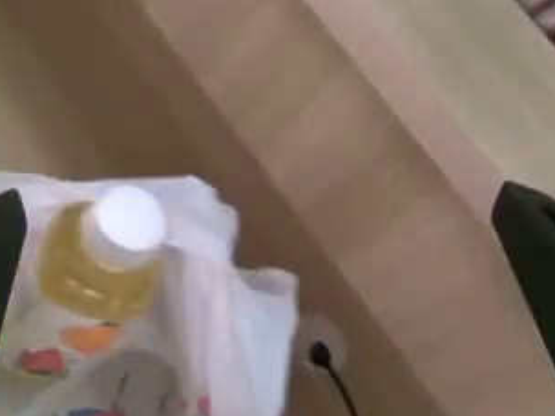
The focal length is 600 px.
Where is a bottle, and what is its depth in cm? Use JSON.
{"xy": [95, 281], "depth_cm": 28.7}
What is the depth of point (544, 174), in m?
0.32
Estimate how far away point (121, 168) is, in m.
0.53
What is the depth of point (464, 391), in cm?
57.6
